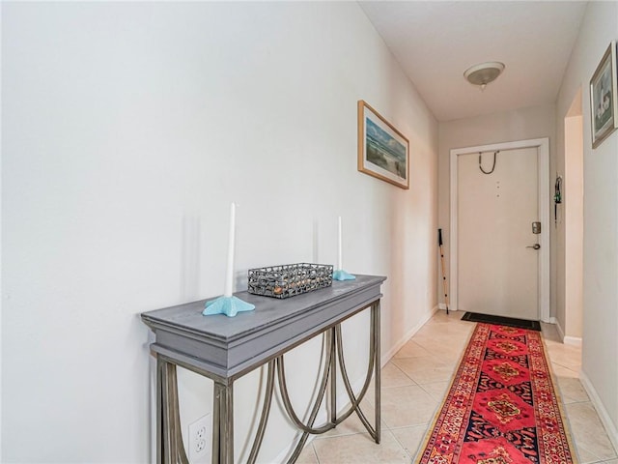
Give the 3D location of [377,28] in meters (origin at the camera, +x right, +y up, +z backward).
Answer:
(0.49, 1.46, -2.36)

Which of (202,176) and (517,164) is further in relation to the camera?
(517,164)

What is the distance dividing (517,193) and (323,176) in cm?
318

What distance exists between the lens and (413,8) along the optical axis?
214 centimetres

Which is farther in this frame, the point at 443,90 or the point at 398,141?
the point at 443,90

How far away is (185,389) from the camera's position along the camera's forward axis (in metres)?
1.01

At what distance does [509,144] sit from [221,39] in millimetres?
3794

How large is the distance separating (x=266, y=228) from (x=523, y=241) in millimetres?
3650

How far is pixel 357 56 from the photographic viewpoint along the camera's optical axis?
2104mm

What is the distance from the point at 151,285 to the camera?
3.01 feet

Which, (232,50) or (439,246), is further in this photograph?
(439,246)

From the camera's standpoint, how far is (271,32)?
1363 mm

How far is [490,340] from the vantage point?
302cm

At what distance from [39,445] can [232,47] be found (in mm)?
1247

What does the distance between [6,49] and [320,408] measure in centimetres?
177

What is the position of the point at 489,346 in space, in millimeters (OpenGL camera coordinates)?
(1575, -1001, -2869)

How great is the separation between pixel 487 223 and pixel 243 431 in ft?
12.5

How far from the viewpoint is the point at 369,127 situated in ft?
7.27

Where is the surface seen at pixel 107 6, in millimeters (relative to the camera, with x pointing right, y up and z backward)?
(-497, 557, -811)

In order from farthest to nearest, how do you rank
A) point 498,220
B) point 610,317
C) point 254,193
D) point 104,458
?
1. point 498,220
2. point 610,317
3. point 254,193
4. point 104,458

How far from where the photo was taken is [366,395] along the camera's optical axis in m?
2.04

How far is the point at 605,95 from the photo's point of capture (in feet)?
5.74

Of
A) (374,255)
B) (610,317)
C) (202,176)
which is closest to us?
(202,176)
